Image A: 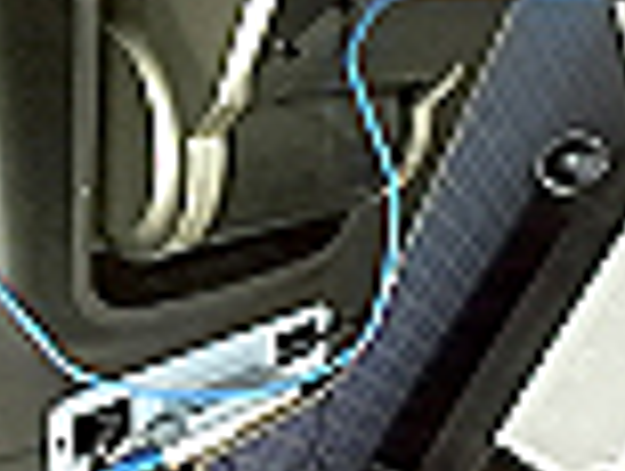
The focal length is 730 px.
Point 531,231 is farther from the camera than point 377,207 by 1.04 meters.
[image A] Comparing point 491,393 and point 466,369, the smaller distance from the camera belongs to point 491,393.
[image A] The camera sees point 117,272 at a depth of 0.41 meters.
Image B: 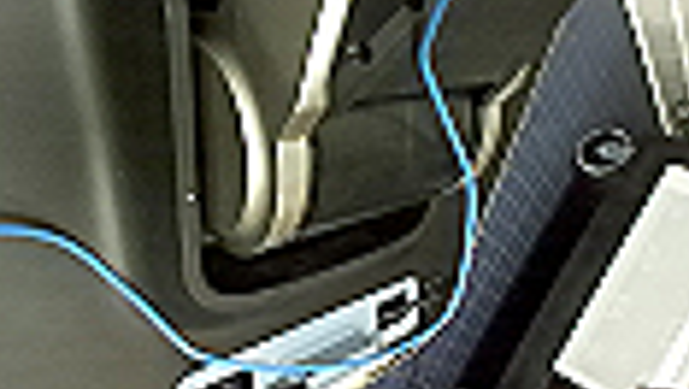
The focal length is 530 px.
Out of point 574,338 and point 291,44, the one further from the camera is point 574,338.
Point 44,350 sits 0.28 meters from the camera.
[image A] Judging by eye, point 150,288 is 0.41 meters from the camera.
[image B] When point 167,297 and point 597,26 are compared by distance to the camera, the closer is point 167,297.
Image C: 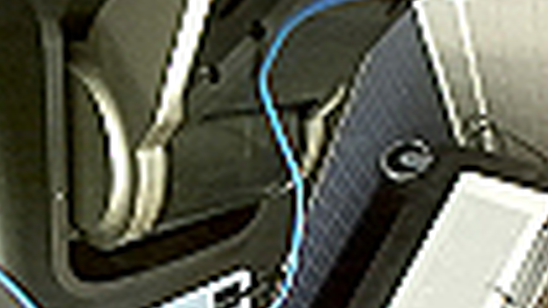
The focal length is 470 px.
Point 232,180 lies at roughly 0.31 meters from the camera.
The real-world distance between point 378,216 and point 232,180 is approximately 1.33 meters.
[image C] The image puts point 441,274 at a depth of 1.21 meters.
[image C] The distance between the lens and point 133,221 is 0.26 meters.
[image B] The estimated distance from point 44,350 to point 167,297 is 0.07 meters.
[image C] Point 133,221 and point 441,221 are 1.15 meters apart.
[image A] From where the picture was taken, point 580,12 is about 1.39 meters away.
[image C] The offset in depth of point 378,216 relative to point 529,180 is 0.32 meters.
